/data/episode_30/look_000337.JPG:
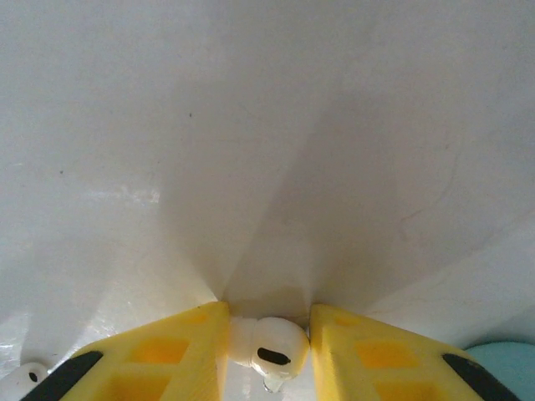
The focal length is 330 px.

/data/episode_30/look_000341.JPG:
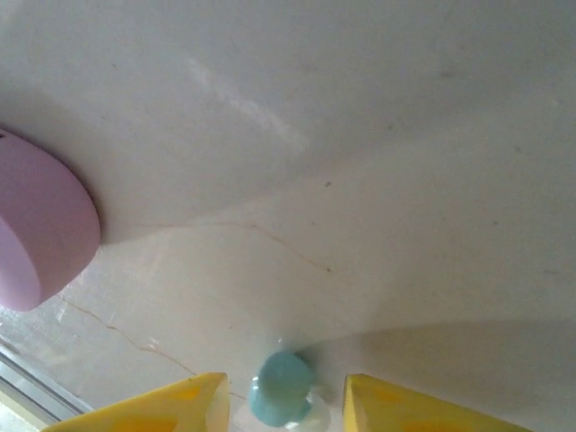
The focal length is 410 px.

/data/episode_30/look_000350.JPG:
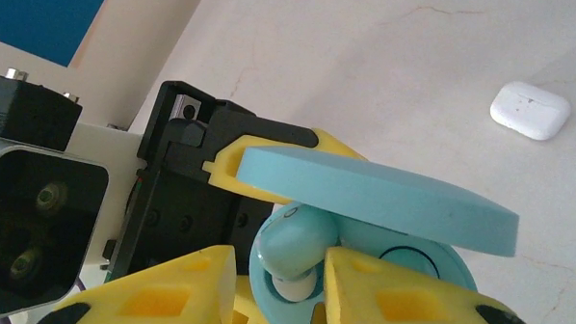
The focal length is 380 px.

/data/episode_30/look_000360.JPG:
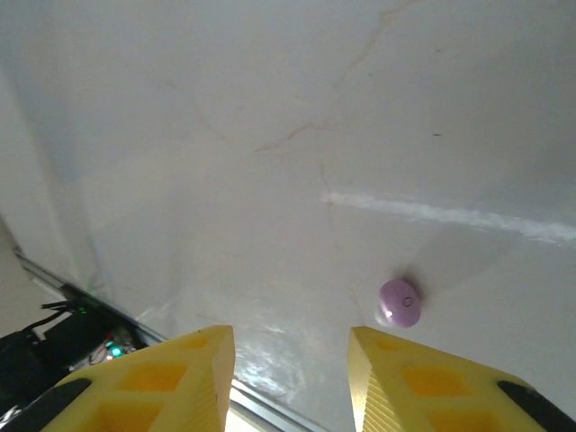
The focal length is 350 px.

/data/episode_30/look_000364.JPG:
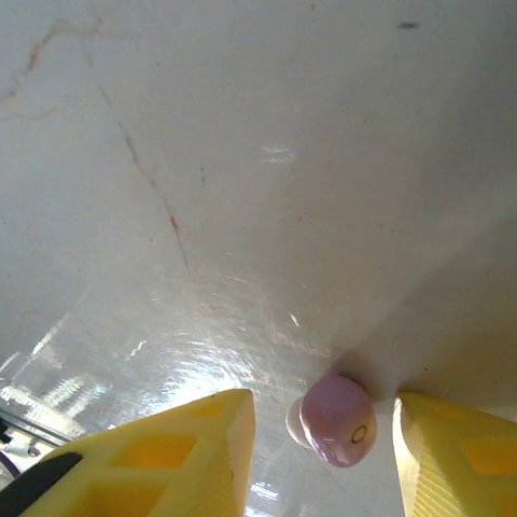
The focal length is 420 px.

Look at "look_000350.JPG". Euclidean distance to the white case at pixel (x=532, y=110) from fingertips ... 34.5 cm
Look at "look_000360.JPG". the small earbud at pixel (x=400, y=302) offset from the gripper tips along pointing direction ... 5.0 cm
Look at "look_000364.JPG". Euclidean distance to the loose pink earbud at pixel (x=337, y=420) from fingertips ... 0.8 cm
